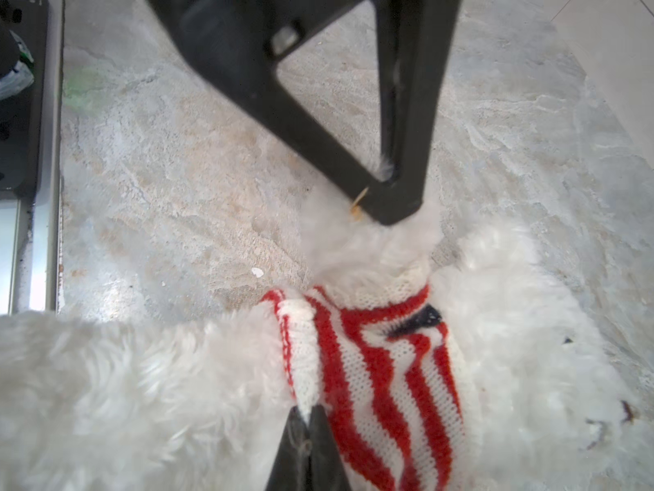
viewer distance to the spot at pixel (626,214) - 38.7 centimeters
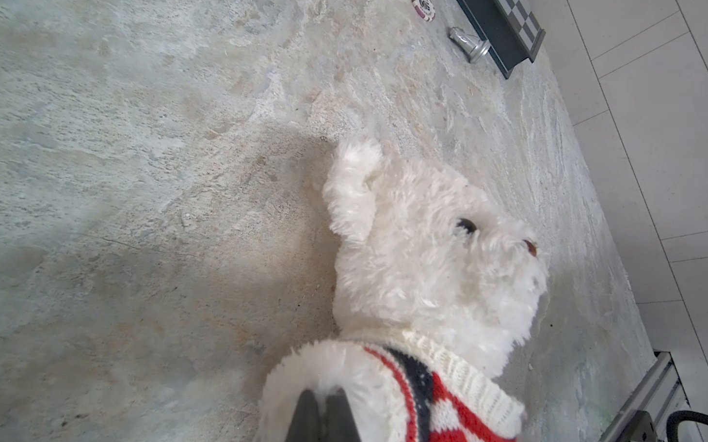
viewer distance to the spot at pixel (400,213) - 17.1 centimeters
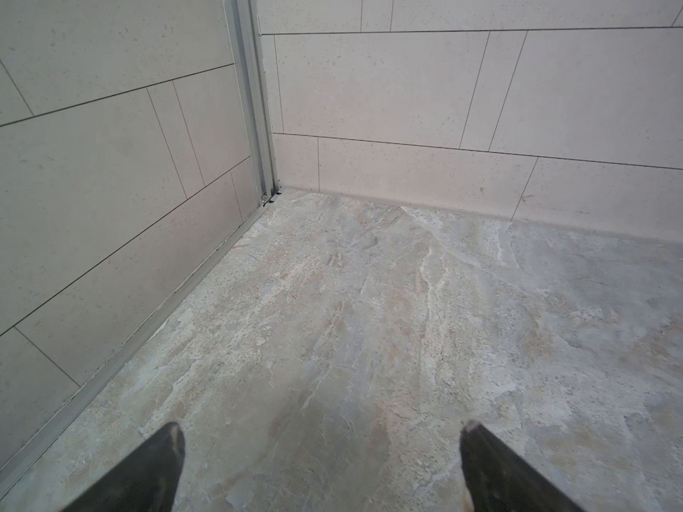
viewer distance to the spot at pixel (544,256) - 35.6 centimeters
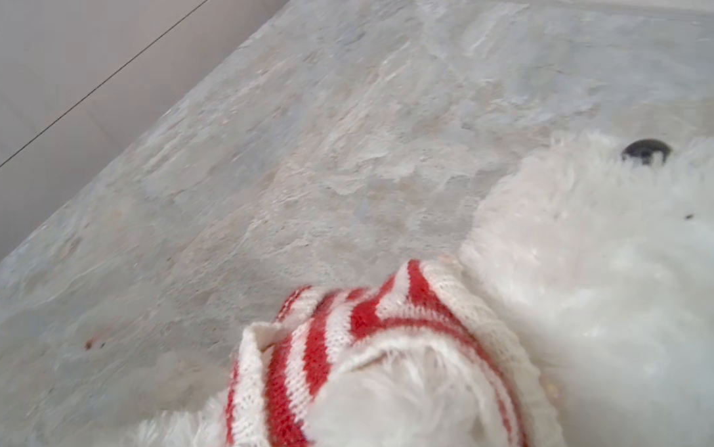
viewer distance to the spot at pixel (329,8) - 61.3 centimeters
